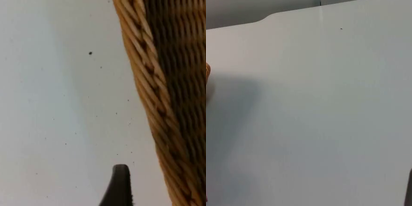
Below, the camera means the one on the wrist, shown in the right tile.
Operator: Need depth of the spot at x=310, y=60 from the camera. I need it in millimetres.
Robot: about 599 mm
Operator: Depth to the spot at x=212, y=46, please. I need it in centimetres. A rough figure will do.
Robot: about 68 cm
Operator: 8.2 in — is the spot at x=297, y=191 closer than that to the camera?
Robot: no
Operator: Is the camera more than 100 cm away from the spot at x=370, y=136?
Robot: no
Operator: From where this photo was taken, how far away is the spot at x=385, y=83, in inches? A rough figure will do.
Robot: about 21 in
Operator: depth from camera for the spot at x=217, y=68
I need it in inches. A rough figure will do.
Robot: about 24 in
